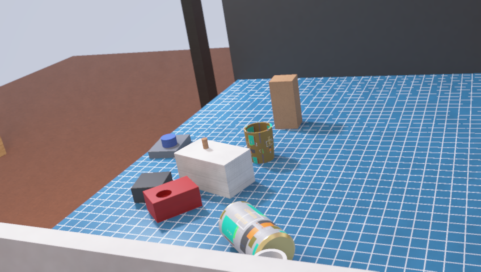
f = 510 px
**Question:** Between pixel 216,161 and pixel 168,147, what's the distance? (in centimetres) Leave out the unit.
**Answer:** 26

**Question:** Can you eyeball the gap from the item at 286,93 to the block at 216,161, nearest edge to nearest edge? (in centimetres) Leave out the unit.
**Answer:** 23

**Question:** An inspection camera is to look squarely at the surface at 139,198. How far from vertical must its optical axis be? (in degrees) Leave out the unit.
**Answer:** 90

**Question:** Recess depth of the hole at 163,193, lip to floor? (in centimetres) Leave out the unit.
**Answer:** 1

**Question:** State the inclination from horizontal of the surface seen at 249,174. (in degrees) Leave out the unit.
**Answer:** 90

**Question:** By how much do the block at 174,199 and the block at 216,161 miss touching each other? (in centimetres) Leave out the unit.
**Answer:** 2

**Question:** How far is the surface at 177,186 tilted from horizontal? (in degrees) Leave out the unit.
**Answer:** 0

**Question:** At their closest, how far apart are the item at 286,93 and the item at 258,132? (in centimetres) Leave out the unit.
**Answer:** 13

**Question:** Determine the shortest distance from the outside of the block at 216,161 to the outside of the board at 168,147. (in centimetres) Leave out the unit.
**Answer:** 10

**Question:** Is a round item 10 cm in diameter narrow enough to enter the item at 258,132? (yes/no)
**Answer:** No.

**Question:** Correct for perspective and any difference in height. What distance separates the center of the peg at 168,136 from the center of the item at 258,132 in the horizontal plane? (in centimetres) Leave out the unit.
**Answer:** 23

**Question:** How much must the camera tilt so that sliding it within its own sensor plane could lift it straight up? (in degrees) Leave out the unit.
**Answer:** 22

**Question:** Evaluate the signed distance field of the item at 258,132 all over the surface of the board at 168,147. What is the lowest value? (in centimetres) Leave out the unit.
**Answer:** 17

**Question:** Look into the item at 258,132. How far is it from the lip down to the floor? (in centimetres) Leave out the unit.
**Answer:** 7

